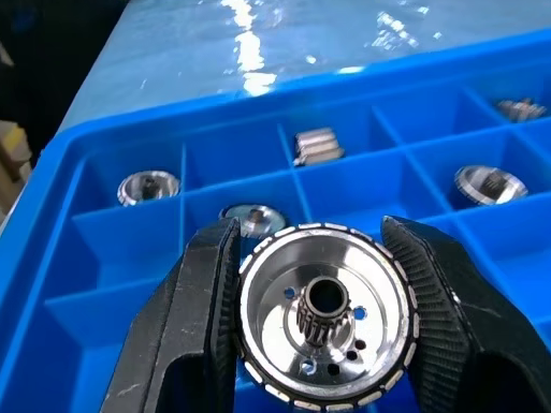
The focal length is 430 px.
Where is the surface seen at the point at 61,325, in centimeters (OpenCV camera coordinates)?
(-8.1, 4.5, 15.9)

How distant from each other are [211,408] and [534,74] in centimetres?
24.7

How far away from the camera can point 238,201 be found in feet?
0.64

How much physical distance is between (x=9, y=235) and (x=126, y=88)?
0.923 ft

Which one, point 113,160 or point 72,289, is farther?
point 113,160

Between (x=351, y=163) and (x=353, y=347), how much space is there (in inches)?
5.08

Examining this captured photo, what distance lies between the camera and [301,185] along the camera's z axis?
0.645 ft

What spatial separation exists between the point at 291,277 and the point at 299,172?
113 mm

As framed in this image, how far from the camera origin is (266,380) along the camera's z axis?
0.07 m

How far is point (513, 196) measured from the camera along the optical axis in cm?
18.9

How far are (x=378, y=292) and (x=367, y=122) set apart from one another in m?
0.16

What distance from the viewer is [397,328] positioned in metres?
0.08

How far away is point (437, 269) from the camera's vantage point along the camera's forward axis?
7.4 centimetres

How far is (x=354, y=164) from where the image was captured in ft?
0.65

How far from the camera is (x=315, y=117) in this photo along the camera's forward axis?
0.22 m

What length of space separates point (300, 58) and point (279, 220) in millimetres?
261

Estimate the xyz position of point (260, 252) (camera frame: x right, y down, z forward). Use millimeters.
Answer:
(-3, 9, 85)

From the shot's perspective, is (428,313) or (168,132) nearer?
(428,313)

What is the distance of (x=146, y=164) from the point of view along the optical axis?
22.1 centimetres

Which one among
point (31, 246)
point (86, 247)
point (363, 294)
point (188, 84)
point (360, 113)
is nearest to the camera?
point (363, 294)

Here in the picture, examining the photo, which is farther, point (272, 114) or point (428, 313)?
point (272, 114)

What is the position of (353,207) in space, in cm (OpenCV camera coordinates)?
(3.8, 0.1, 20.8)

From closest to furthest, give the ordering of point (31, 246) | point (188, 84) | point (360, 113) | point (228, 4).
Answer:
point (31, 246) → point (360, 113) → point (188, 84) → point (228, 4)
